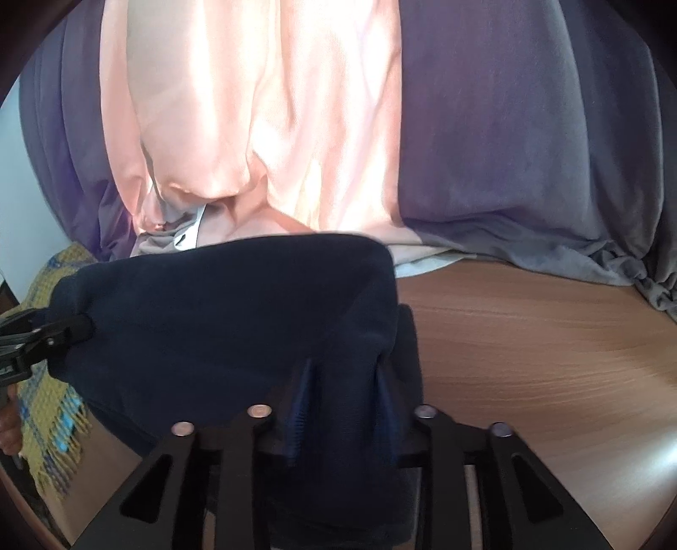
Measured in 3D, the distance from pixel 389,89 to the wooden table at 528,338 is 0.340 meters.
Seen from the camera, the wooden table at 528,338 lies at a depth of 0.247 meters.
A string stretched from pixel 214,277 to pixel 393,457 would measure 0.144 meters.
